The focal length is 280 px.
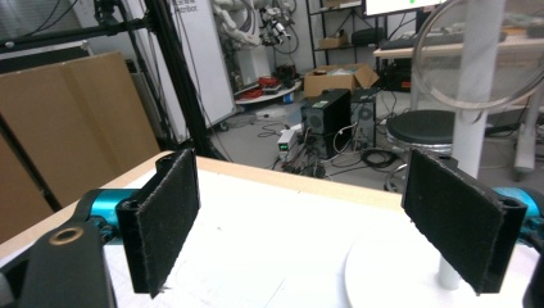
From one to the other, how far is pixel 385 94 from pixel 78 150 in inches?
88.70

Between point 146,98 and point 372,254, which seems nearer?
point 372,254

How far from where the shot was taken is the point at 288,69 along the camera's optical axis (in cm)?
285.0

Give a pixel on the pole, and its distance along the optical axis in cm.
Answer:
[479,82], 18.3 cm

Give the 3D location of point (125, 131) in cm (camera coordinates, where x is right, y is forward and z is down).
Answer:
(-101.0, 191.7, -15.2)

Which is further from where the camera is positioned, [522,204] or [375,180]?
[375,180]

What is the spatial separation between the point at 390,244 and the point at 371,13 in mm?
1521

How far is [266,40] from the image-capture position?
285.6 centimetres

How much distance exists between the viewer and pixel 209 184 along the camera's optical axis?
0.568 meters

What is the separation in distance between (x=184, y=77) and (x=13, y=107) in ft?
2.996

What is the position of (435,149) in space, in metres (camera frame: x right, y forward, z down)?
(0.545, 0.923, -0.014)

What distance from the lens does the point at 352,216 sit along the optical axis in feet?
1.329

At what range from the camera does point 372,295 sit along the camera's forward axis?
28.1 centimetres

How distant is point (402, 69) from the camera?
228.2cm

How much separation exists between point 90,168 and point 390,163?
1.839m

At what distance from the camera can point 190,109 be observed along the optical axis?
1461 mm

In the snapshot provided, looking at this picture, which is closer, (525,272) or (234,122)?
(525,272)

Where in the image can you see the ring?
[485,105]

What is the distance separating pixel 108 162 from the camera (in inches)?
72.74
